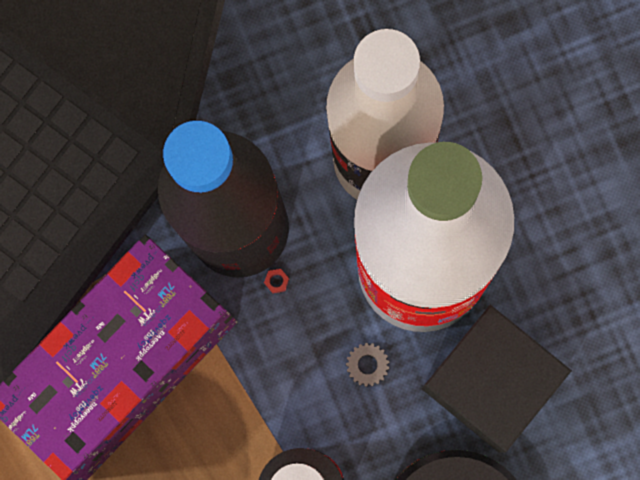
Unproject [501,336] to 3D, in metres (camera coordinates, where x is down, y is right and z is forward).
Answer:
(0.053, 0.100, 0.874)

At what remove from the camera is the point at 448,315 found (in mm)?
846

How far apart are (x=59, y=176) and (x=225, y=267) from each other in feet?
0.405

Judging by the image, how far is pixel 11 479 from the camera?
929 millimetres

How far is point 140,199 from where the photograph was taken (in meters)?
0.938

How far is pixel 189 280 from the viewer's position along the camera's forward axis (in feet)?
2.847

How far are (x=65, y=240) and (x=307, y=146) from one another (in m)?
0.154

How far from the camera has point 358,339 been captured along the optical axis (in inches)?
36.79

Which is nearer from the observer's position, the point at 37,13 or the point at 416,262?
the point at 416,262

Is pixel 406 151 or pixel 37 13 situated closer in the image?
pixel 406 151

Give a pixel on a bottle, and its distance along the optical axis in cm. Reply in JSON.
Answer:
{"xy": [380, 106], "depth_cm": 74.7}

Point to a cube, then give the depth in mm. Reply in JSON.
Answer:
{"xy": [496, 379], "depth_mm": 871}

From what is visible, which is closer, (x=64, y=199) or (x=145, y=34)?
(x=145, y=34)

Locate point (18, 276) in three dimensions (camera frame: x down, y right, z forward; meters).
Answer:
(0.021, -0.177, 0.933)

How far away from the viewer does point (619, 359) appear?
0.928 m

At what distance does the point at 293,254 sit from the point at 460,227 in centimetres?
26.5

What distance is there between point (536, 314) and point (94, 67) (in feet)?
0.968

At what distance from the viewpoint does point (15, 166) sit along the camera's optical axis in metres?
0.942

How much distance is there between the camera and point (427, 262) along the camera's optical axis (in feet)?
2.364
